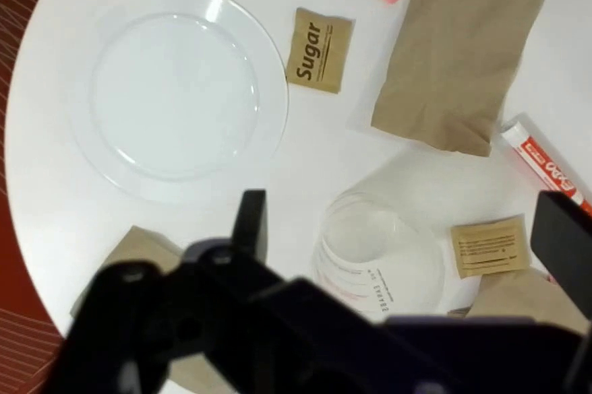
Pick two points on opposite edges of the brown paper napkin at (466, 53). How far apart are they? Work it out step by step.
Real span ≈ 10.6 cm
Edges: (400, 31), (515, 71)
Span in pixels = √((515 − 400)² + (71 − 31)²) = 122 px
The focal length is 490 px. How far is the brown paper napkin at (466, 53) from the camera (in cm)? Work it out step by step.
Depth = focal length × real span / span in pixels = 490 × 10.6 / 122 = 42.6 cm
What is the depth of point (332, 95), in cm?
42.6
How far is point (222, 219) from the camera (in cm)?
43.9
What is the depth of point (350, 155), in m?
0.435
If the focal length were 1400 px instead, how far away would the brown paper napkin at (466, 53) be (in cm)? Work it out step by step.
Depth = focal length × real span / span in pixels = 1400 × 10.6 / 122 = 121.6 cm
